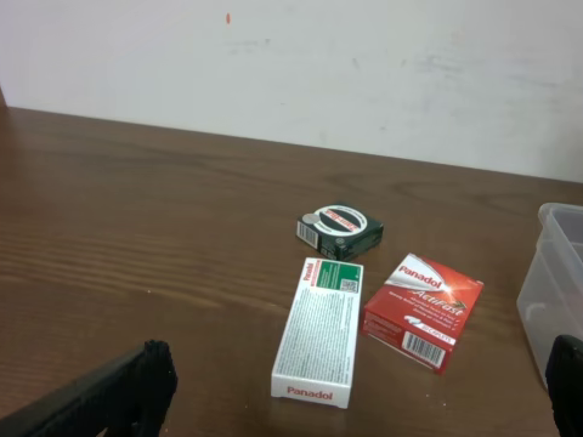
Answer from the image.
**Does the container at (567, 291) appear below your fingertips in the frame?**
no

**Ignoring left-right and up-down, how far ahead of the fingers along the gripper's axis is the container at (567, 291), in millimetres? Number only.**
144

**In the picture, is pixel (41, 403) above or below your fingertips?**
below

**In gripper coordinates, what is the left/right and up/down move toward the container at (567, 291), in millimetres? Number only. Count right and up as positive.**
(+145, -86)

